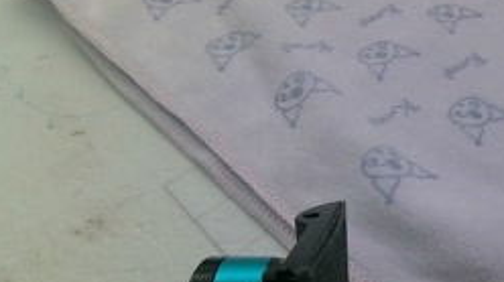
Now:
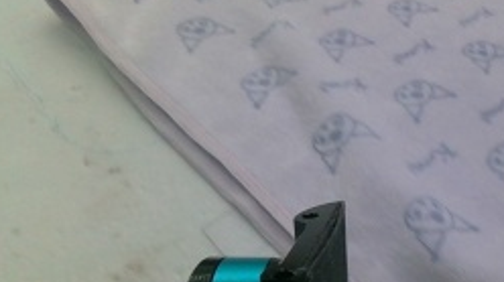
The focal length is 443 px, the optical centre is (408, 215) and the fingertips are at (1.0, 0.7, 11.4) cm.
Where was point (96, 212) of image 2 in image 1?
[59, 172]
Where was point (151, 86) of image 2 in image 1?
[115, 52]
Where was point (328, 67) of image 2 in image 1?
[293, 31]
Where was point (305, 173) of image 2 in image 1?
[266, 129]
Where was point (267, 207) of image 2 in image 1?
[228, 163]
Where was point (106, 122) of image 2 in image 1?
[71, 88]
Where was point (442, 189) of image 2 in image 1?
[401, 140]
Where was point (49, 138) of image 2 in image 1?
[13, 105]
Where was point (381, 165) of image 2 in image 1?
[341, 119]
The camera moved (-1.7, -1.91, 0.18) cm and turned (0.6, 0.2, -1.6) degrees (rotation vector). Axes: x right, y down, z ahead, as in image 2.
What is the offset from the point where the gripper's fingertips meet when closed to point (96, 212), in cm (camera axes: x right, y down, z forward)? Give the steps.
Same point in image 1: (59, 172)
Lens distortion: small
With the camera's turn undone = (59, 172) rotated by (-0.6, -0.2, 1.6) degrees = (58, 167)
Shift in y = 167 - 212 = -45 px
Pixels from centre = 167 - 215 = -48 px
Depth = (focal length * move down - pixels from centre * move ahead) / shift = (443 * (-1.91) - (-48) * 0.18) / (-45) = (-846.13 - (-8.64)) / (-45) = -837.49 / (-45) = 18.6 cm
Right of the camera: about -13.3 cm
Down from the camera: about -0.1 cm
From the fingertips = (right, down, depth) - fingertips = (-13.3, -0.1, 18.6) - (1.0, 0.7, 11.4) = (-14.3, -0.8, 7.2) cm
Would closing now pinch that exact spot? no
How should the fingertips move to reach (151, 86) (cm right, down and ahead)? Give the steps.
Same point in image 1: (115, 52)
Lens distortion: small
With the camera's turn undone = (115, 52) rotated by (-0.6, -0.2, 1.6) degrees = (119, 49)
Shift in y = 49 - 86 = -37 px
Pixels from centre = 49 - 215 = -166 px
Depth = (focal length * move down - pixels from centre * move ahead) / shift = (443 * (-1.91) - (-166) * 0.18) / (-37) = (-846.13 - (-29.88)) / (-37) = -816.25 / (-37) = 22.1 cm
Right of the camera: about -13.0 cm
Down from the camera: about -6.5 cm
From the fingertips = (right, down, depth) - fingertips = (-13.0, -6.5, 22.1) - (1.0, 0.7, 11.4) = (-14.0, -7.2, 10.7) cm
Would closing now pinch that exact spot? no
